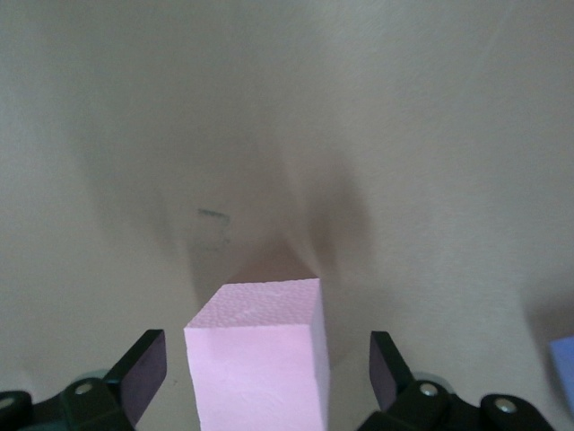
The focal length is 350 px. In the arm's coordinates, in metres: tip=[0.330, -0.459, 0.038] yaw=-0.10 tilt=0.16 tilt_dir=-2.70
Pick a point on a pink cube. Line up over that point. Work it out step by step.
Pink cube: at (260, 359)
Spot straight below the gripper: (268, 350)
Error right in the picture ≈ 0.000 m
Error up in the picture ≈ 0.006 m (measured in the arm's xy plane; from this camera angle, the point appears below the landing spot)
Picture right, in the arm's axes = (cos(yaw), sin(yaw)) = (cos(-0.10), sin(-0.10)) = (0.995, -0.100)
Picture up, in the arm's axes = (-sin(yaw), cos(yaw)) = (0.100, 0.995)
Move = error right × picture right + error up × picture up = 0.000 × (0.995, -0.100) + 0.006 × (0.100, 0.995) = (0.001, 0.006) m
New position = tip + move = (0.330, -0.459) + (0.001, 0.006) = (0.331, -0.453) m
Distance to move = √(0.001² + 0.006²) = 0.006 m
Already lined up (within 0.02 m)? 0.006 < 0.02, so yes
